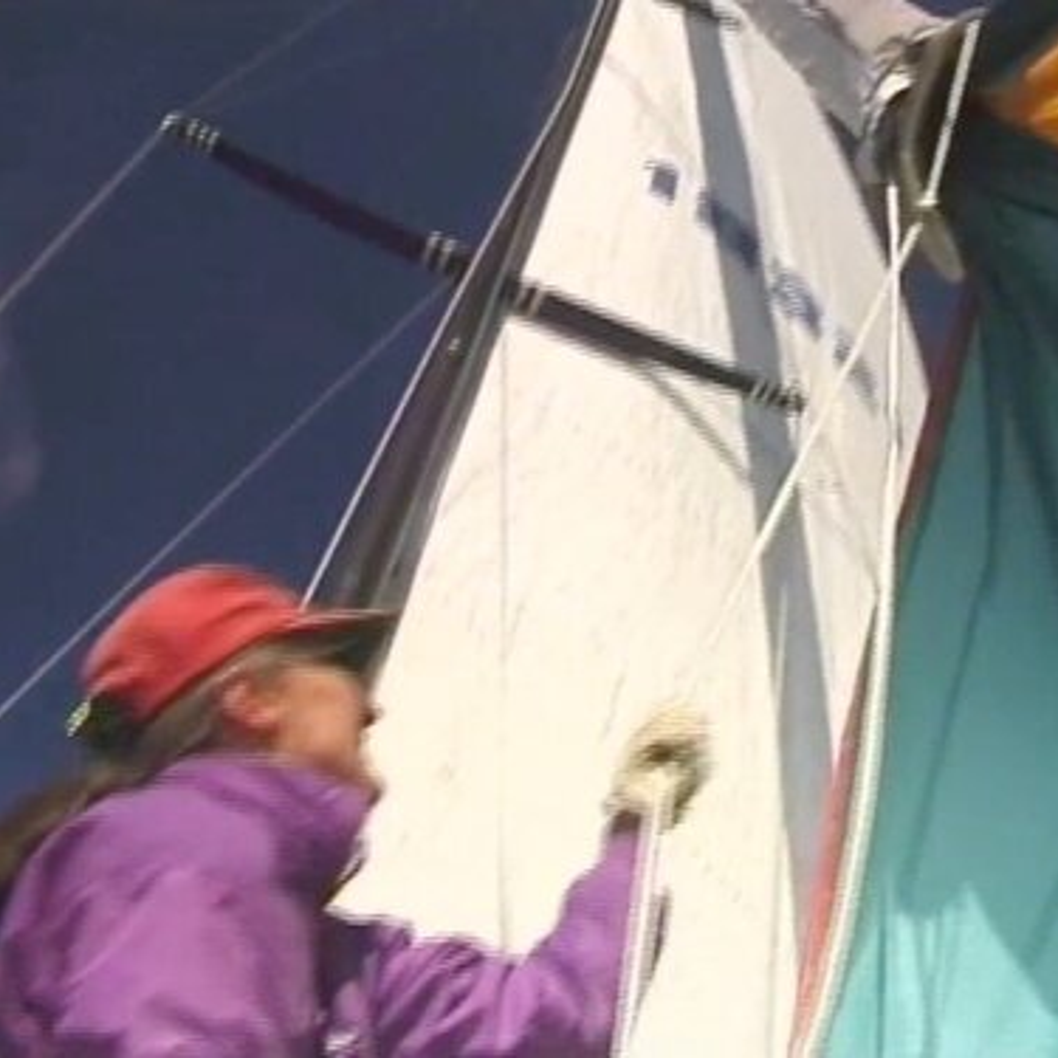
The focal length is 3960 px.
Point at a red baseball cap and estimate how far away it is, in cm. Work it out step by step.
Pixel: (213, 636)
Endpoints: (86, 658), (393, 613)
Apparent size = sqrt((393 - 86)^2 + (658 - 613)^2) = 310 px
Real size: about 26.0 cm
Depth = focal length * real size / apparent size = 3960 * 26.0 / 310 = 332.1 cm
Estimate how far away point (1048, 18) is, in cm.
375.9
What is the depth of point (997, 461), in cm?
389.0
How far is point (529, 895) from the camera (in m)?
4.108
